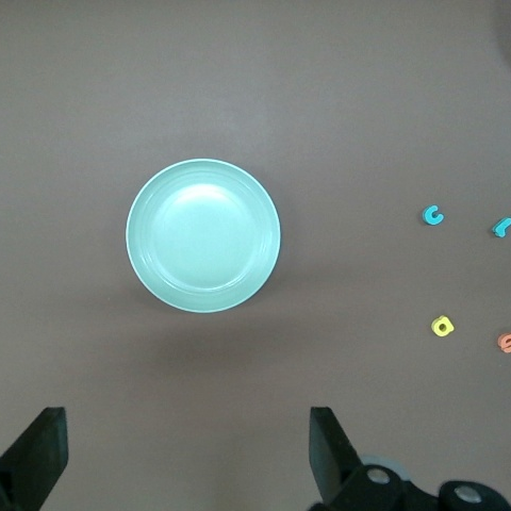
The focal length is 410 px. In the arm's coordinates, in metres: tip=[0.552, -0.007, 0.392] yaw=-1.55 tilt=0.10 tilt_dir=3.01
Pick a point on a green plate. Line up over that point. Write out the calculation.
Green plate: pixel (203, 235)
Spot straight below the gripper: (211, 252)
Offset right in the image ≈ -0.011 m
Offset up in the image ≈ 0.023 m
Image right, in the arm's axes = (cos(yaw), sin(yaw)) = (cos(-1.55), sin(-1.55)) = (0.021, -1.000)
Image up, in the arm's axes = (-sin(yaw), cos(yaw)) = (1.000, 0.021)
Move = offset right * image right + offset up * image up = -0.011 * (0.021, -1.000) + 0.023 * (1.000, 0.021) = (0.023, 0.011) m
Goal = tip + move = (0.552, -0.007) + (0.023, 0.011) = (0.575, 0.004) m
Distance to move = sqrt(0.023^2 + 0.011^2) = 0.025 m
Lined up before moving (within 0.02 m)? 0.025 >= 0.02, so no
